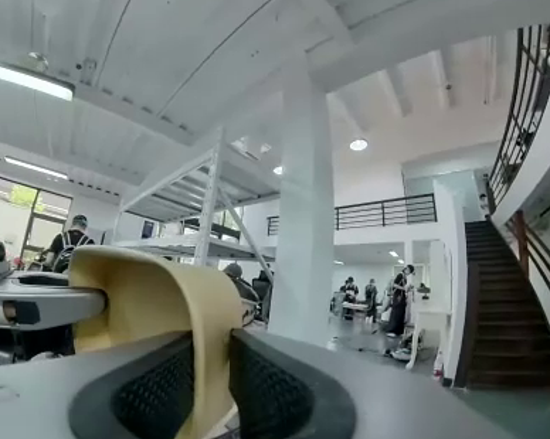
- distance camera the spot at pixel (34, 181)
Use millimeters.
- It's about 3110 millimeters away.
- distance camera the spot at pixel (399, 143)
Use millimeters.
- It's about 6221 millimeters away.
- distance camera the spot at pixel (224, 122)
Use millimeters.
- It's about 1933 millimeters away.
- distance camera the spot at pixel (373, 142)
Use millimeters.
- It's about 6671 millimeters away.
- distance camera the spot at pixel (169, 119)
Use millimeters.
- It's about 2102 millimeters away.
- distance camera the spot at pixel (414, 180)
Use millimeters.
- It's about 6221 millimeters away.
